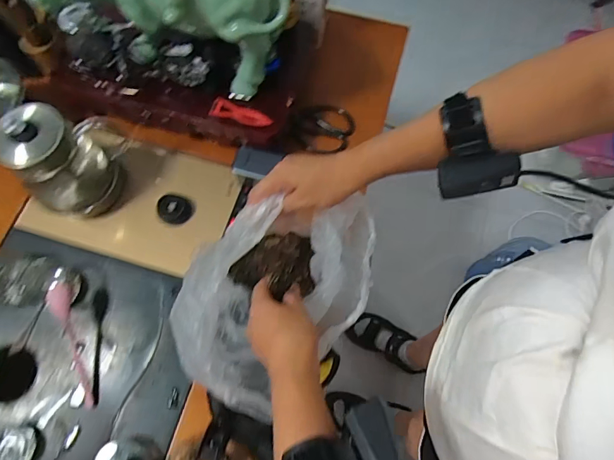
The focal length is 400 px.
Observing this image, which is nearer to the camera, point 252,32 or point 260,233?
point 260,233

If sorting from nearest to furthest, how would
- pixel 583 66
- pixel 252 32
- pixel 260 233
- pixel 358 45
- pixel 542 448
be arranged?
pixel 542 448 < pixel 583 66 < pixel 260 233 < pixel 252 32 < pixel 358 45

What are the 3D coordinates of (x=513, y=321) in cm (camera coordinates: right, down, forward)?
(16.0, 7.1, 30.6)

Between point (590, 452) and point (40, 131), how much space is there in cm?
64.4

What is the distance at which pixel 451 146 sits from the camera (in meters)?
0.38

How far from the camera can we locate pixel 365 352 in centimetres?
126.0

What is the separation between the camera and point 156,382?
22.52 inches

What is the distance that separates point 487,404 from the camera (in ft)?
0.99

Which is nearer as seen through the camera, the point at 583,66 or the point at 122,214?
the point at 583,66

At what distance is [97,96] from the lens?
0.64 m

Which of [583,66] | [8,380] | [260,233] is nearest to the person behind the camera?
[583,66]

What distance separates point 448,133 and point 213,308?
0.29 metres

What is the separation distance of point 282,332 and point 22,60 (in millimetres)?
662

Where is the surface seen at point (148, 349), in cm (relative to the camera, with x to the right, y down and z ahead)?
(-23.5, 17.8, 58.8)

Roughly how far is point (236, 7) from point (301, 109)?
0.23 meters

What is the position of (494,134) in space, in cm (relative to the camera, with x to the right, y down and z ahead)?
(17.4, -8.9, 36.7)

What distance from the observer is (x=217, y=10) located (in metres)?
0.49

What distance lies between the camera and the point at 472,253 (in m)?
1.23

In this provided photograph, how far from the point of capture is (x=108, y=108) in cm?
66.0

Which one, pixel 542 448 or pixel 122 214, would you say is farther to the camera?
pixel 122 214

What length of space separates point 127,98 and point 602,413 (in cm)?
67.3

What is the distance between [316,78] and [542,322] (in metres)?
0.57

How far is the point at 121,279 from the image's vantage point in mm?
611
